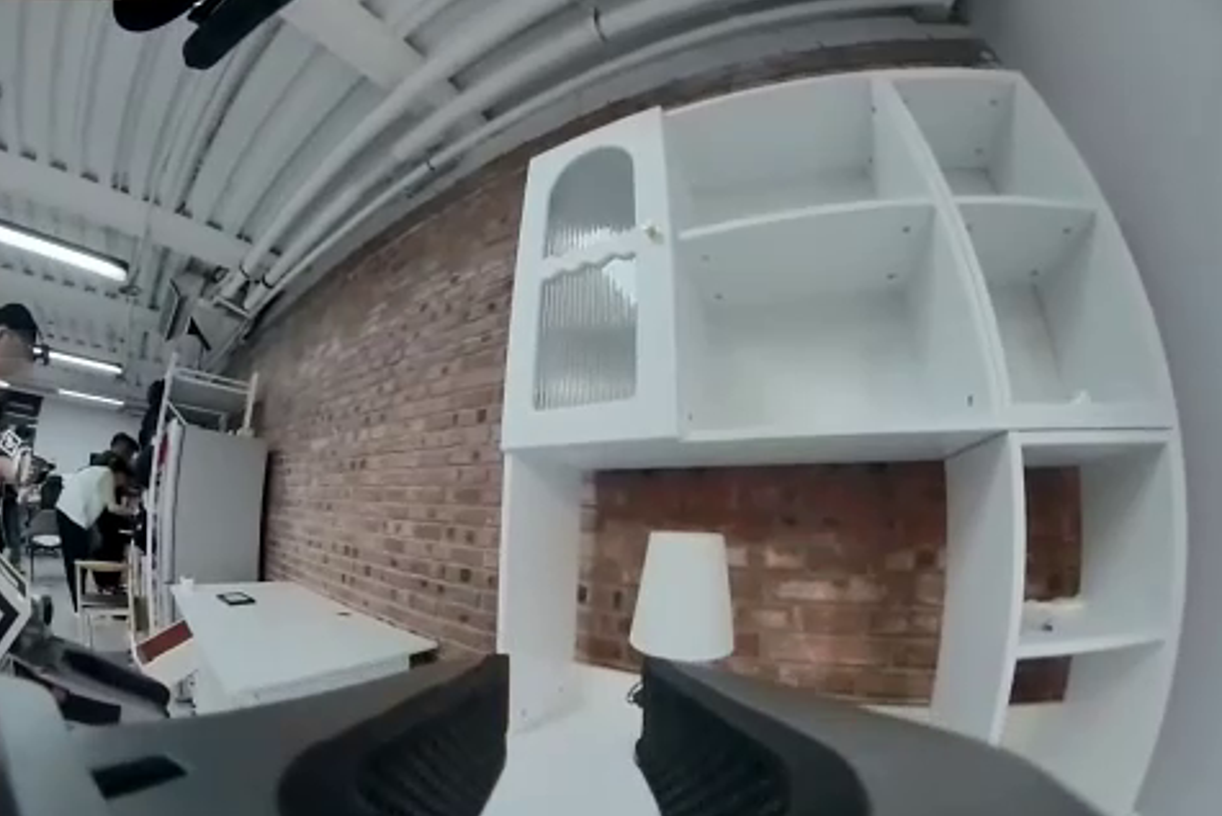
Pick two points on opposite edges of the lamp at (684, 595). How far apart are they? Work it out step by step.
Physical size ≈ 13.0 cm
Edge pixels: (639, 595), (729, 595)
Size in pixels = 729 - 639 = 90 px
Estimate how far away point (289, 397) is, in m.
2.029
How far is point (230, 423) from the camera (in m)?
2.784
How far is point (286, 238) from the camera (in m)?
2.154
